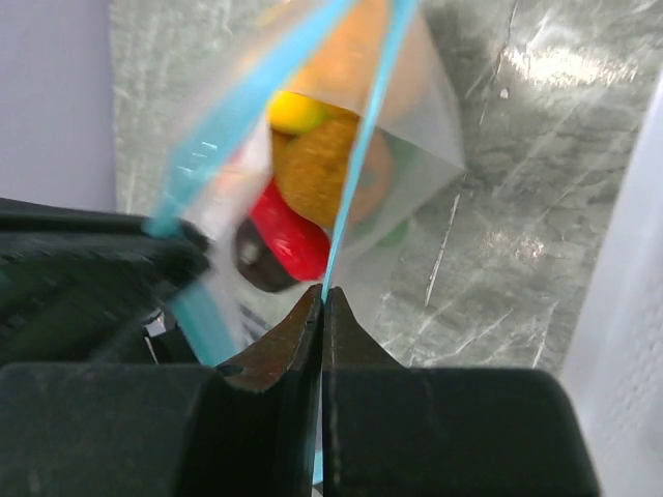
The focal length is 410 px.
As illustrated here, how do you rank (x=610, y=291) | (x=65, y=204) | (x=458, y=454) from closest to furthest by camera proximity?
1. (x=458, y=454)
2. (x=610, y=291)
3. (x=65, y=204)

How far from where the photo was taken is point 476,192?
25.7 centimetres

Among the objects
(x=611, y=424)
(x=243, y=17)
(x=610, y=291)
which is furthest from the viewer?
(x=243, y=17)

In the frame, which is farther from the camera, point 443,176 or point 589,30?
point 443,176

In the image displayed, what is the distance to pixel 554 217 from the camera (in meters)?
0.231

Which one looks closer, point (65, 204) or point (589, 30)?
point (589, 30)

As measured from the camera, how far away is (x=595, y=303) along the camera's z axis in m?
0.133

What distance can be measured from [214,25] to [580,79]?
1.064 feet

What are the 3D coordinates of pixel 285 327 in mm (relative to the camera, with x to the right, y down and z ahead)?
(-14, 20, 103)

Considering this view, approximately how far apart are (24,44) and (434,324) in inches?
22.28

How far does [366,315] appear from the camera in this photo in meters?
0.334

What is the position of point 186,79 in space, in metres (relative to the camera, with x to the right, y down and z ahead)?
(-0.162, -0.178, 0.429)

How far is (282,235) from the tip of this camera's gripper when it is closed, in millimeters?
104

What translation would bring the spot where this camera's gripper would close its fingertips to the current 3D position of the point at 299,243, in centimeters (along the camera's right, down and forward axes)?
(-1.9, -2.0, 9.6)

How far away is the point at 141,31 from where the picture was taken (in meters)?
0.468

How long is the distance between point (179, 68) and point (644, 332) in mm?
460

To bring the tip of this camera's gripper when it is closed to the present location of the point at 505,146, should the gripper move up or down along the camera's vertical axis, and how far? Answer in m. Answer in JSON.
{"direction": "up", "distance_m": 0.078}

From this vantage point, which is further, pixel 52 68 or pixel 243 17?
pixel 52 68

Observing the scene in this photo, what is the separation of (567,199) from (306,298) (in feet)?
0.567

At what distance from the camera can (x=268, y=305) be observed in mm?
415

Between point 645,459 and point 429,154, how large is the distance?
212mm

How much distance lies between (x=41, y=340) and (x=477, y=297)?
237mm

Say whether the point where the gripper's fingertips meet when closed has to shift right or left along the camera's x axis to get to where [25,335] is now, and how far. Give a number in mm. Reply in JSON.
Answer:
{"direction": "left", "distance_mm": 75}

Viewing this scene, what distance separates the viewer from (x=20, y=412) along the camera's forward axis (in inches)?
1.26

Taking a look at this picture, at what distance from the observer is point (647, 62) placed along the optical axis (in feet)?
0.631

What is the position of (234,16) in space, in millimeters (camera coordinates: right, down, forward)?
(-95, -209, 365)

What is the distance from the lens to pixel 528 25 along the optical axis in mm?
220
